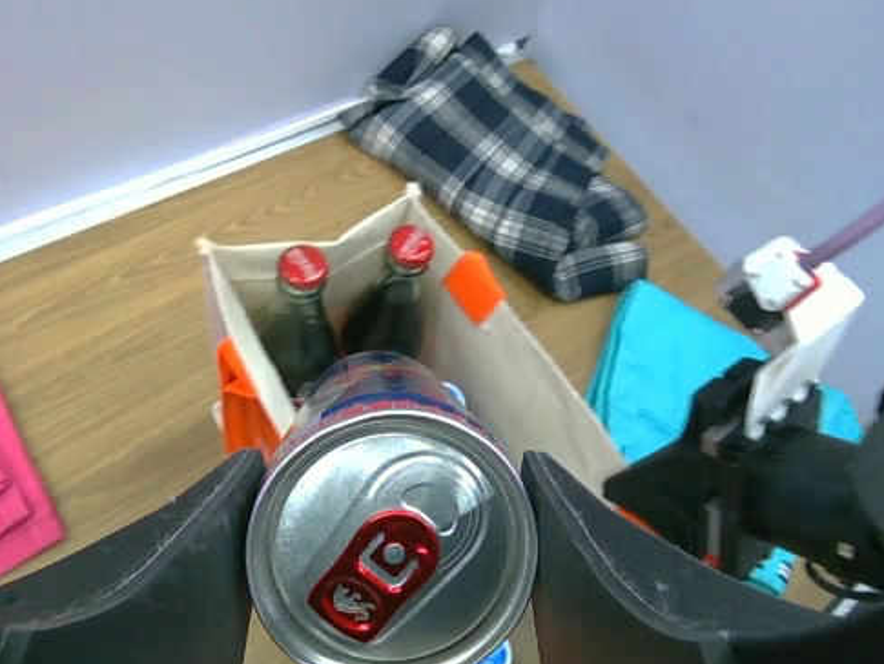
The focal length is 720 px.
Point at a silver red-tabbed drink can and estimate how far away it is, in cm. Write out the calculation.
Location: (394, 542)
Edges: (270, 462), (524, 607)
Size in pixels = sqrt((524 - 270)^2 + (607 - 462)^2) = 292 px
Real size ≈ 5.1 cm
Distance from the camera = focal length * real size / size in pixels = 720 * 5.1 / 292 = 12.6 cm
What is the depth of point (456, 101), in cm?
80.6
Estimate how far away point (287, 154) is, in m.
0.783
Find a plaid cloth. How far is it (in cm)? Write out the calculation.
Location: (503, 155)
Edges: (389, 65), (641, 276)
Size in pixels = sqrt((641 - 389)^2 + (276 - 65)^2) = 329 px
Real size ≈ 37.6 cm
Distance from the camera = focal length * real size / size in pixels = 720 * 37.6 / 329 = 82.3 cm
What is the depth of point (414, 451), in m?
0.122
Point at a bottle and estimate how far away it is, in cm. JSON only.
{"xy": [387, 320], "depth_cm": 45.9}
